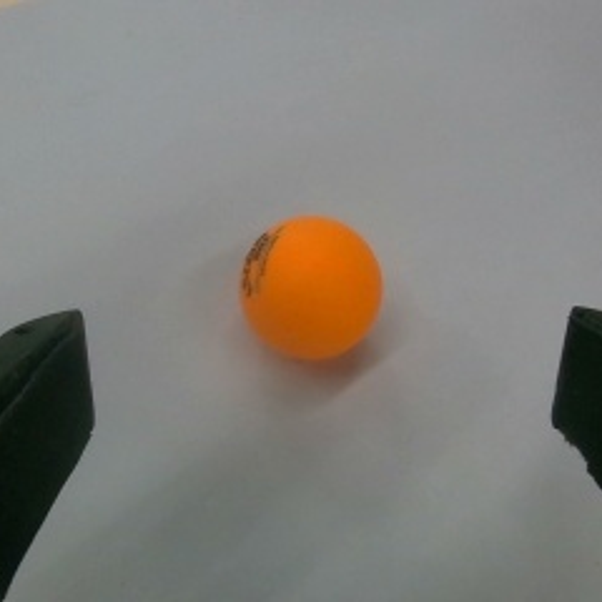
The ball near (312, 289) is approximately 1.5 inches in width.
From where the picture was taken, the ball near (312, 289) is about 5.4 inches away.
